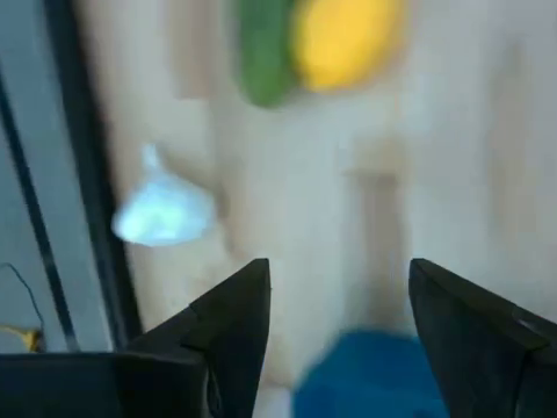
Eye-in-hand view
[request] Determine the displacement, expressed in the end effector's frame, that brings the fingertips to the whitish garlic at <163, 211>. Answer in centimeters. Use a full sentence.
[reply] The gripper should go 10.0 centimeters to the left, 2.5 centimeters down and 12.6 centimeters forward.
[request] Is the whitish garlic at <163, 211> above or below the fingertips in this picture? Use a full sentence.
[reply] In the picture, the whitish garlic at <163, 211> is above the fingertips.
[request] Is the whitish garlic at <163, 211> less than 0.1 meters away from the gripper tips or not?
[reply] No.
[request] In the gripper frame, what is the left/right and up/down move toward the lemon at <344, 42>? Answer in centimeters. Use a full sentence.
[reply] It's 0.8 centimeters to the right and 7.1 centimeters up in the gripper's frame.
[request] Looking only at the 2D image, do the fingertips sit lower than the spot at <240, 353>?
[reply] No.
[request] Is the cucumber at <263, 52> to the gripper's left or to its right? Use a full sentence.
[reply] To center on the cucumber at <263, 52>, the arm must translate left.
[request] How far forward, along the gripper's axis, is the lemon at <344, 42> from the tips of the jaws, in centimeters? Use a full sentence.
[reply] Along the gripper's pointing direction, the lemon at <344, 42> lies ahead of the fingertips by 10.2 centimeters.
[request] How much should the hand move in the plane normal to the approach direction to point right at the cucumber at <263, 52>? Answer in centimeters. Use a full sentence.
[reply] It's 3.2 centimeters to the left and 6.7 centimeters up in the gripper's frame.
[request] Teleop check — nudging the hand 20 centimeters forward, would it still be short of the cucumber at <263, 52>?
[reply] No.
